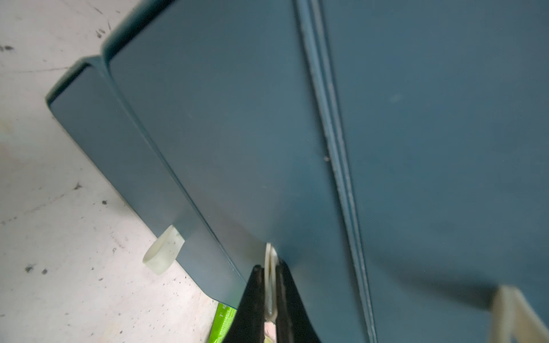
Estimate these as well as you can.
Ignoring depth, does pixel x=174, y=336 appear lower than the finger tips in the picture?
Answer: yes
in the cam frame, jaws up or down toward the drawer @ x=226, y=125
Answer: up
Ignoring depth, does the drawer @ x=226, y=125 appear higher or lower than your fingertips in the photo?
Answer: higher
